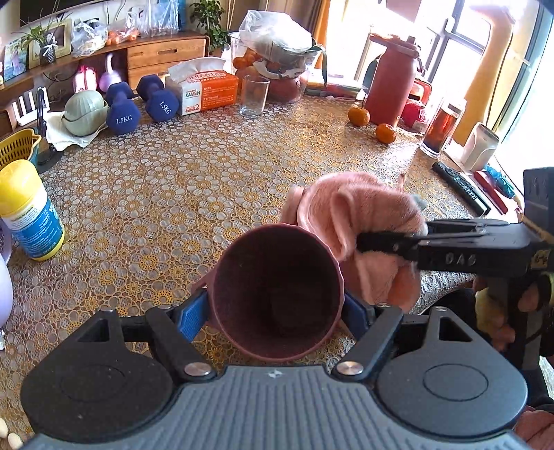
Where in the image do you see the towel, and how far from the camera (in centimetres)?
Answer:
x=360, y=222, 20.9 cm
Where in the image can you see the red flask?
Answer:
x=391, y=80
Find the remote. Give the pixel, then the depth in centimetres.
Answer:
x=461, y=187, 45.6 cm
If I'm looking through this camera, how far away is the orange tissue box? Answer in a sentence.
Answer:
The estimated depth of the orange tissue box from the camera is 44.5 cm.
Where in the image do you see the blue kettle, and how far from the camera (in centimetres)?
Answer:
I can't tell, because I don't see any blue kettle.
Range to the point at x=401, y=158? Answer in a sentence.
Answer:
The point at x=401, y=158 appears at a camera distance of 50.3 cm.
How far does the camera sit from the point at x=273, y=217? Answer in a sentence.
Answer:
The camera sees the point at x=273, y=217 at a depth of 32.0 cm.
